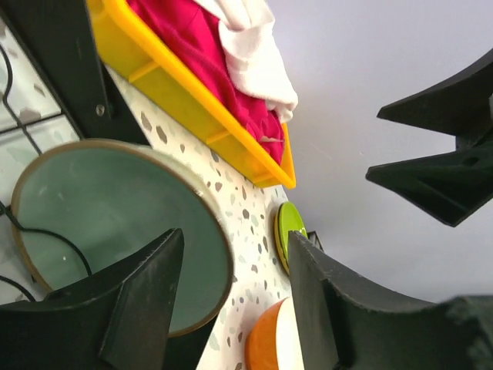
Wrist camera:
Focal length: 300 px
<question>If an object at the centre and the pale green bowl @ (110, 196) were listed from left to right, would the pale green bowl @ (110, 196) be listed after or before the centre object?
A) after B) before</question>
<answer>B</answer>
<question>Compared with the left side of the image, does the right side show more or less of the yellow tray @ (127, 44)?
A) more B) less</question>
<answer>B</answer>
